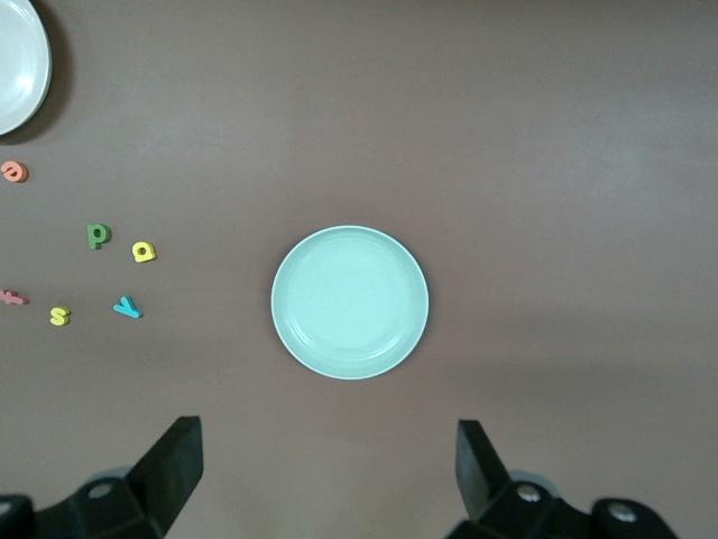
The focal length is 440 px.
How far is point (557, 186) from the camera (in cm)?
54.1
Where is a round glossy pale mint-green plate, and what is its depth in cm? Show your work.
Pixel: (350, 294)
Edge pixels: (272, 302), (427, 302)
Size in pixels = 427 - 272 = 155 px
True size ≈ 19.7 cm
Depth = focal length · true size / size in pixels = 440 · 19.7 / 155 = 55.9 cm
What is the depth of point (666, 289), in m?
0.556
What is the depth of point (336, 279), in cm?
56.2
